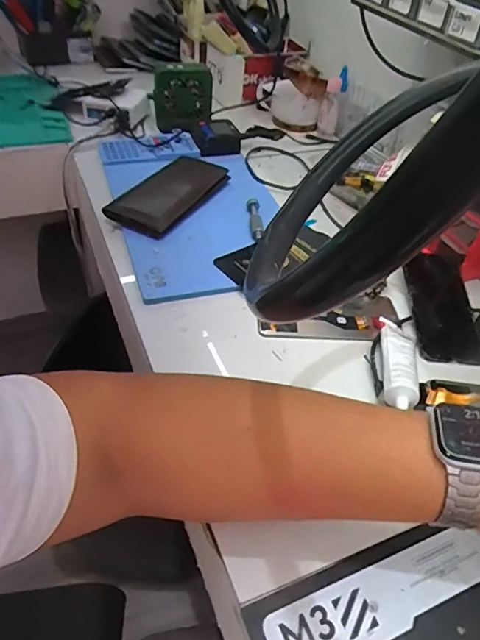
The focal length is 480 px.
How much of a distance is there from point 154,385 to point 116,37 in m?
1.20

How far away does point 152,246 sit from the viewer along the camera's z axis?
58.9 centimetres

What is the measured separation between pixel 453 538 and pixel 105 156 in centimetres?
68.1

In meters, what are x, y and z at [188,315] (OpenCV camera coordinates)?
(-0.054, -0.005, 0.511)

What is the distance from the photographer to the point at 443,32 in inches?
20.21

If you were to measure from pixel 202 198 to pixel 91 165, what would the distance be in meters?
0.21

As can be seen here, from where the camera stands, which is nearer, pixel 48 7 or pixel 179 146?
pixel 179 146

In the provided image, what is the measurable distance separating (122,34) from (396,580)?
1.32 metres

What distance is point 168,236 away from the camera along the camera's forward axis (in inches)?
23.80

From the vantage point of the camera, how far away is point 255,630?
1.013 ft

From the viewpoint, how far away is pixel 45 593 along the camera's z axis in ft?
1.55

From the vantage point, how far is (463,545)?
36.0cm

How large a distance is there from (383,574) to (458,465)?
0.382 feet

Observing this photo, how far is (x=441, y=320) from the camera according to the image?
2.226 ft

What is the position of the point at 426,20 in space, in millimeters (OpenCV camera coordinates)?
(208, -333, 536)

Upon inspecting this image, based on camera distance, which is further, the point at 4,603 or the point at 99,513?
the point at 4,603

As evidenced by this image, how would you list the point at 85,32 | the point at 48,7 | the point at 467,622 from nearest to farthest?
the point at 467,622, the point at 48,7, the point at 85,32

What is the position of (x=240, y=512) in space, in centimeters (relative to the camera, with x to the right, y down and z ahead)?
(0.0, 12.6, 31.5)

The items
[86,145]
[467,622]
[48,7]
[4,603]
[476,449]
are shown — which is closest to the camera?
[476,449]

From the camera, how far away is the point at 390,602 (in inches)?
12.85

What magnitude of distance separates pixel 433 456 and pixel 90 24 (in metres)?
1.22

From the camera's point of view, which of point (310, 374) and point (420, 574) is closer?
point (420, 574)

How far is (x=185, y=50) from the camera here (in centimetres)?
101.8
